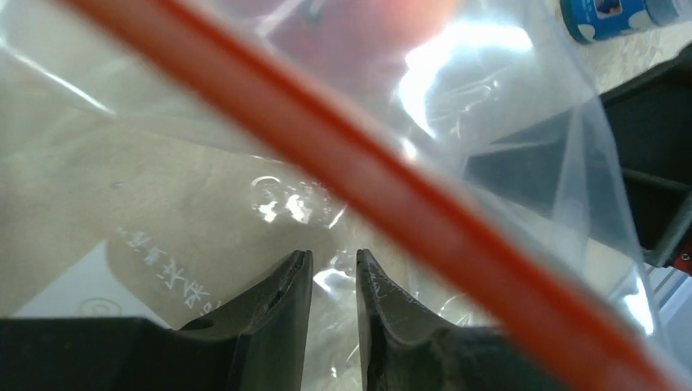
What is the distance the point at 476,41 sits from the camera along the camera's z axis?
18.6 cm

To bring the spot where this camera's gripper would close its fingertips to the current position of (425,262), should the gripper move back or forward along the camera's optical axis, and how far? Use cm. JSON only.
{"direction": "forward", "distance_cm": 2.9}

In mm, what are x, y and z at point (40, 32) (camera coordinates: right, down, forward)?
(-92, -49, 103)

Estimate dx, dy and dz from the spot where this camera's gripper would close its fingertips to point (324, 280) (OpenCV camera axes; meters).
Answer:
(-0.005, 0.012, 0.008)

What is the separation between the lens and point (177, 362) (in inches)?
1.57

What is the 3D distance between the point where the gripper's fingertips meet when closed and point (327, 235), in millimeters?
10

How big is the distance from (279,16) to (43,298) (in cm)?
12.6

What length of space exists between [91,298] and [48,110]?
0.202 ft

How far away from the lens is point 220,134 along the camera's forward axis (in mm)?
128

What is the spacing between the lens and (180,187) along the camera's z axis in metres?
0.13

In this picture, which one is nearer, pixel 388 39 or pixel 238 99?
pixel 238 99

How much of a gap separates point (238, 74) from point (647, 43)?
1.058ft

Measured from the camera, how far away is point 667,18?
193mm

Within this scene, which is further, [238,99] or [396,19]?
[396,19]

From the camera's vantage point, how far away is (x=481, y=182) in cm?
15.3

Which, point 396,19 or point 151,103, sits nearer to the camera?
point 151,103

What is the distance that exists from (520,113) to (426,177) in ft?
0.28

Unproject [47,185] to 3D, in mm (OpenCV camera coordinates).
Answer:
(-94, -4, 108)

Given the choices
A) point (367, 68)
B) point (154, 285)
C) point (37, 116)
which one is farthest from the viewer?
point (367, 68)

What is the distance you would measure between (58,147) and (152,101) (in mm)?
31

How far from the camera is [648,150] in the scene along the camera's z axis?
114 millimetres

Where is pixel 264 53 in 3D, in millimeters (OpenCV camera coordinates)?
(-32, -55, 132)

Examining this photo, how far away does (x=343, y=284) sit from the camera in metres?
0.16

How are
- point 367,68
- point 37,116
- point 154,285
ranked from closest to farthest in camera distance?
point 37,116 < point 154,285 < point 367,68

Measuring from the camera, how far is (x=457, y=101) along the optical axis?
0.600 feet

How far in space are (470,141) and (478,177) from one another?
44 mm

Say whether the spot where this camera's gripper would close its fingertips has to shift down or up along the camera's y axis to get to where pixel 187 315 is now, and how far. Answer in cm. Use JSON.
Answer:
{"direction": "down", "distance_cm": 2.0}
